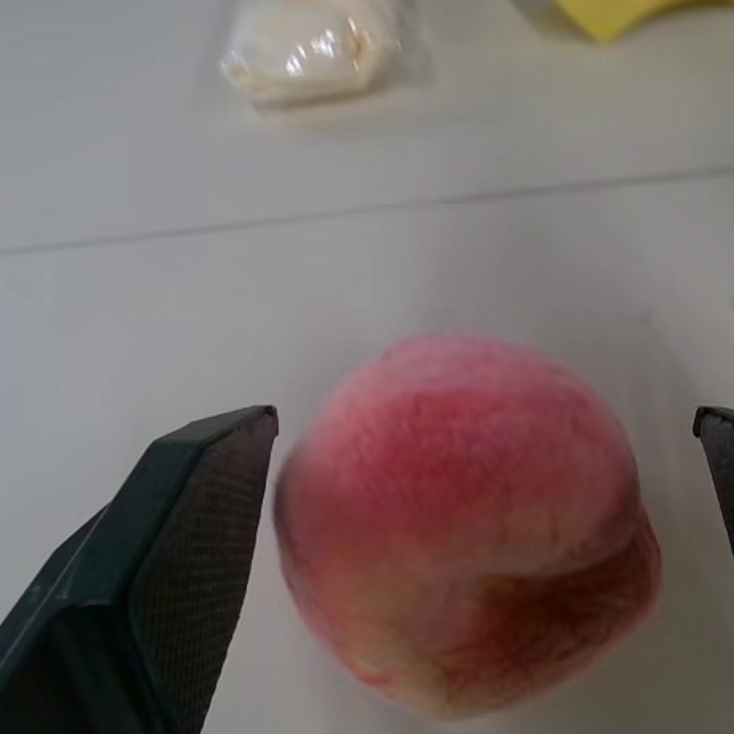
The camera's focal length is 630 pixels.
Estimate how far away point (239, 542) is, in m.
0.083
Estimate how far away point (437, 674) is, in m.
0.085
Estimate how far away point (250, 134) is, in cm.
24.0
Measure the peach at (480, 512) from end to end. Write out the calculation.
Real span ≈ 5.4 cm
Opposite edges: (298, 604), (627, 439)
Span in the image = sqrt((627 - 298)^2 + (604 - 439)^2) = 368 px
